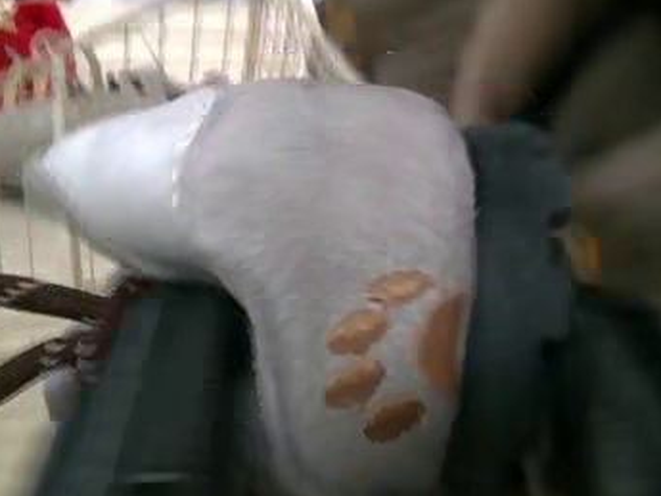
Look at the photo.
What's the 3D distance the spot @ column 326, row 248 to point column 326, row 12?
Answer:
10.6 cm.
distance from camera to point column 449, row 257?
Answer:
6.7 cm.
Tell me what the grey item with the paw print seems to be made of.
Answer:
It seems to be made of soft, fuzzy fabric.
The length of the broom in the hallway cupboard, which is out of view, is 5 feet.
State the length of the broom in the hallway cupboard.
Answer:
5 feet
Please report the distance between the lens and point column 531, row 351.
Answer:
7.0 cm.
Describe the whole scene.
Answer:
A soft grey item with a brown paw print and a white pointed end fills the middle of the view, with dark parts on either side of it. Patterned brown cords are at the left, and a pale wire rack and something red are behind. The surroundings are blurry.
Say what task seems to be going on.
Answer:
Handling a soft, sock-like item
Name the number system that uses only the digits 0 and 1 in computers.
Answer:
Binary
